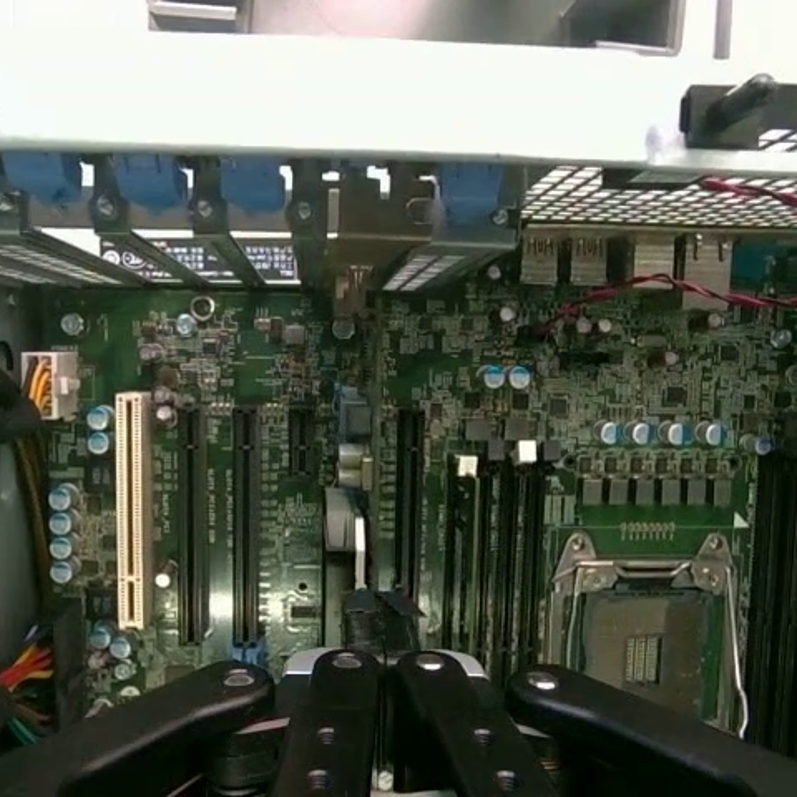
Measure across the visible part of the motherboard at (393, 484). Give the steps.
Real size ≈ 27.3 cm
Edge pixels: (50, 474), (755, 496)
Apparent size = √((755 − 50)² + (496 − 474)²) = 705 px
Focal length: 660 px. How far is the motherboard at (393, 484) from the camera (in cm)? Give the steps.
Depth = focal length × real size ÷ apparent size = 660 × 27.3 ÷ 705 = 25.6 cm
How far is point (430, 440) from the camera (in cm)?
24.9
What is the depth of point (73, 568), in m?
0.240
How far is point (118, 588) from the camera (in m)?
0.235
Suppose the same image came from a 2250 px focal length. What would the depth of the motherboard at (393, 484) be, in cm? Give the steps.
Depth = focal length × real size ÷ apparent size = 2250 × 27.3 ÷ 705 = 87.1 cm
